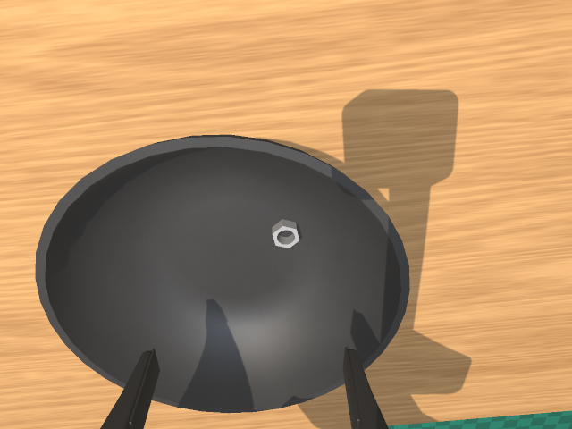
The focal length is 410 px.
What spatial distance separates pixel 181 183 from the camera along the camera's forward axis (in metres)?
0.15

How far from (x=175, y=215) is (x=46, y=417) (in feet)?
0.54

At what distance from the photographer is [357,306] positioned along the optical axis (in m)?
0.17

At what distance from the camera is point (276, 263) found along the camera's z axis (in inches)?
6.86

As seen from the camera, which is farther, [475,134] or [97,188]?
[475,134]

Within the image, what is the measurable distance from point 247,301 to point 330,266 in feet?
0.14

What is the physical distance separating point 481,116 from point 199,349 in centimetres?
14.8

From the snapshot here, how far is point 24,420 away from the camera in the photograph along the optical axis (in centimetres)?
23.6

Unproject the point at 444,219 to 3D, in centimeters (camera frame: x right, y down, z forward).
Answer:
(6.5, 0.2, 17.0)

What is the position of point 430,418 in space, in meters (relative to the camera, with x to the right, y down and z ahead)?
(0.086, 0.122, 0.248)

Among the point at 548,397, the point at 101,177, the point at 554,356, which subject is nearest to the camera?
the point at 101,177

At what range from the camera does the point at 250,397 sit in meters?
0.18

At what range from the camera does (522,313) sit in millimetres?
201

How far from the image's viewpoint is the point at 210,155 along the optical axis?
0.446ft

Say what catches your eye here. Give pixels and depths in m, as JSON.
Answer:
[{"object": "nut", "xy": [289, 239], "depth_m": 0.165}, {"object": "bowl", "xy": [222, 273], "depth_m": 0.176}]

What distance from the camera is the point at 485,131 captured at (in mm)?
150

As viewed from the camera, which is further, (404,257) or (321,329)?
(321,329)

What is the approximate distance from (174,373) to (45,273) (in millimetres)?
73
